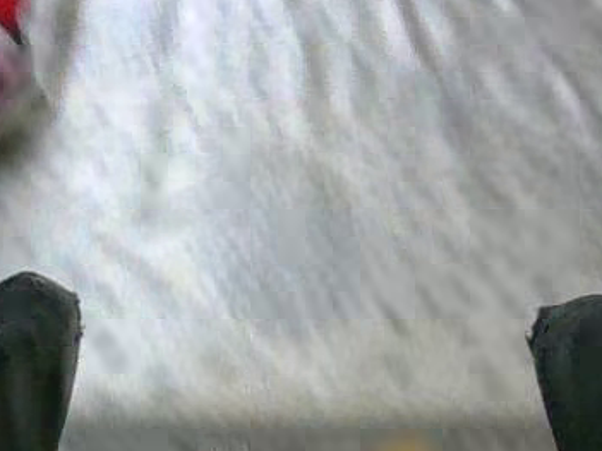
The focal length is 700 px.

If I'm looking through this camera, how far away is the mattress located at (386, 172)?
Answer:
Roughly 295 mm
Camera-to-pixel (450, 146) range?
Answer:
Roughly 317 mm
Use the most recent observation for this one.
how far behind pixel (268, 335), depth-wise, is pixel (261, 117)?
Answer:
Roughly 105 mm
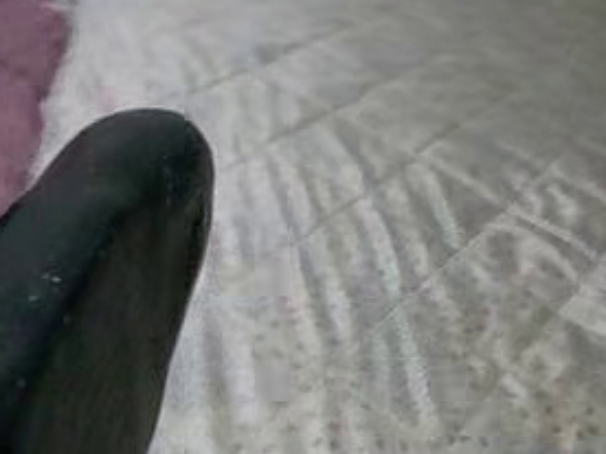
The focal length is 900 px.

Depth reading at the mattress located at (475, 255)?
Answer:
Roughly 739 mm
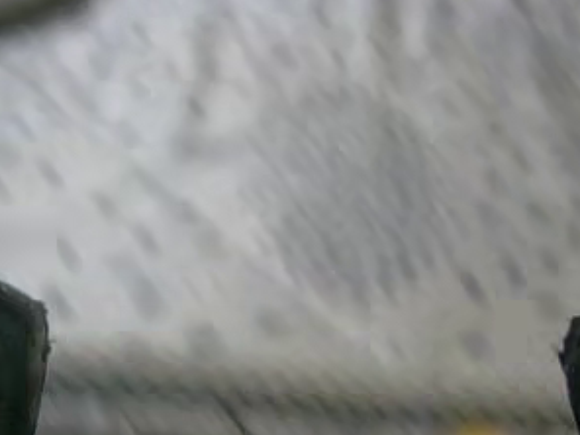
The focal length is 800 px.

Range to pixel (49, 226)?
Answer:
Roughly 218 mm
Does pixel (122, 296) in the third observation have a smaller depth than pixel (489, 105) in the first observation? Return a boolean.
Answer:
True
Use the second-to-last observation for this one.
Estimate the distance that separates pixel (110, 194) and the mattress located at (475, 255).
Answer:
Roughly 677 mm
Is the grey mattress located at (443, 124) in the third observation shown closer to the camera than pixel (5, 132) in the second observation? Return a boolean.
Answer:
True
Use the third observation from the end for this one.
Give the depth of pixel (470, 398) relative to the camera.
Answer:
Roughly 204 mm
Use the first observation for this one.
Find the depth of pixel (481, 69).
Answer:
Roughly 382 mm
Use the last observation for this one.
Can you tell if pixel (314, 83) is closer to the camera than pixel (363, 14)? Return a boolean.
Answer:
True
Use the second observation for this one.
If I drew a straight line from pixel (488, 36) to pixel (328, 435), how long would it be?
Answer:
Roughly 668 mm
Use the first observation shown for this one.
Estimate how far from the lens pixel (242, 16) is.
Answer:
Roughly 400 mm
